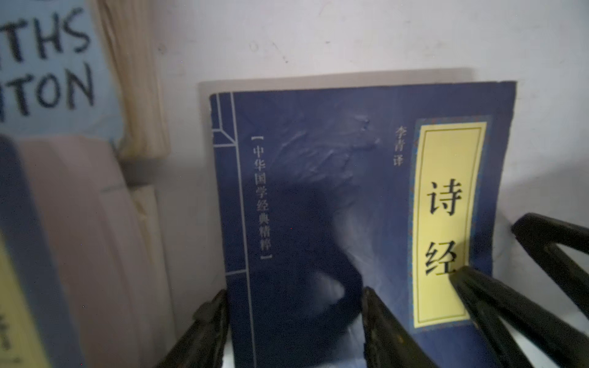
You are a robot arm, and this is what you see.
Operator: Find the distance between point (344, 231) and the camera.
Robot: 9.1 cm.
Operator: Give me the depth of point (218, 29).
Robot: 8.5 cm.
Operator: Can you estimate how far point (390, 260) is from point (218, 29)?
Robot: 12.1 cm.
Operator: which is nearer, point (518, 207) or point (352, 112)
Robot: Point (352, 112).
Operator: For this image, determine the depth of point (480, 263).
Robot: 10.4 cm.
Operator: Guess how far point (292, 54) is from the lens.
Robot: 9.0 cm.
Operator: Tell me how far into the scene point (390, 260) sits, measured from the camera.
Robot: 9.6 cm.
